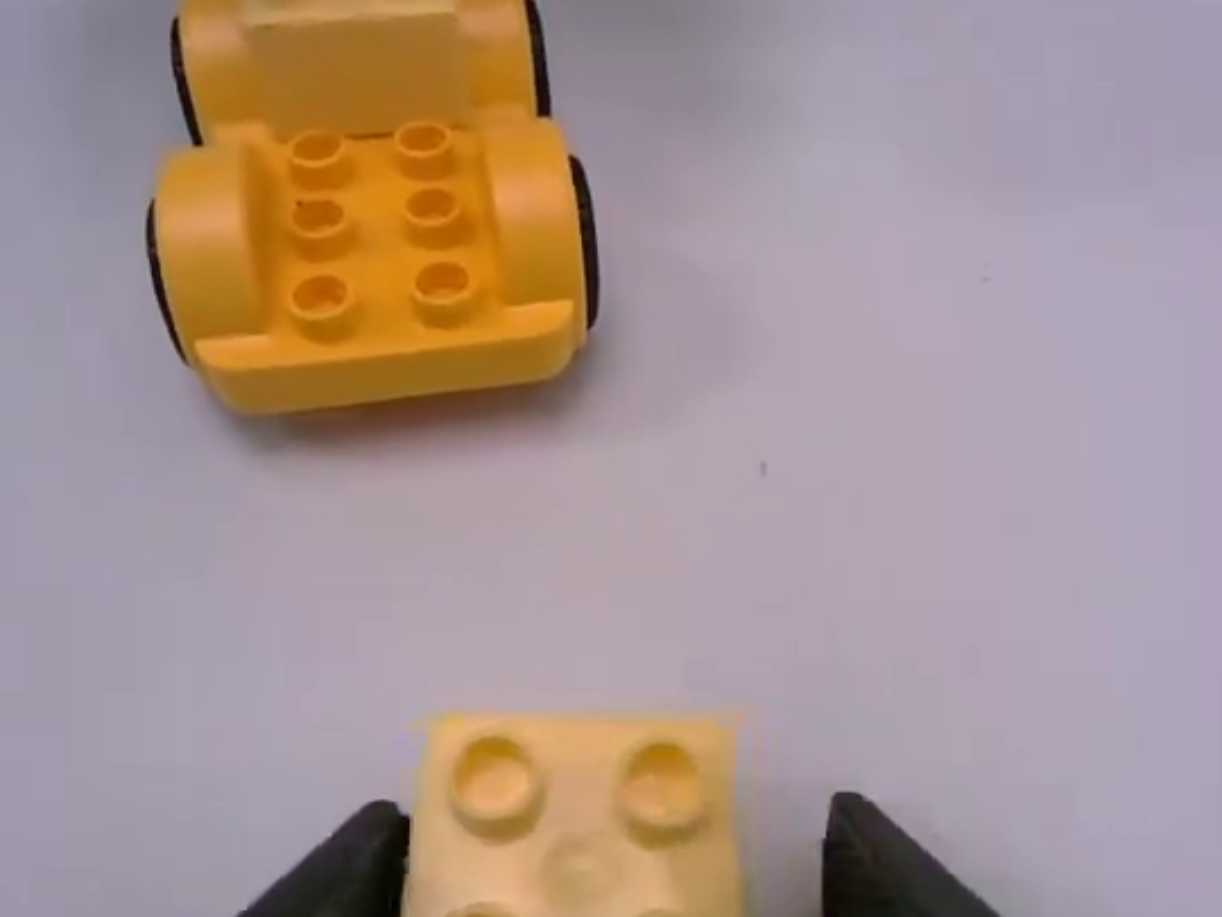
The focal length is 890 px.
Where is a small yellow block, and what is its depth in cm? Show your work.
Position in the image: (573, 897)
Endpoints: (406, 883), (743, 883)
Size in the image = 743 - 406 = 337 px
Real size ~ 3.1 cm
Depth = focal length * real size / size in the image = 890 * 3.1 / 337 = 8.2 cm
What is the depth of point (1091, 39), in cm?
20.8
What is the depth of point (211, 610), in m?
0.121
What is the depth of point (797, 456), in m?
0.139
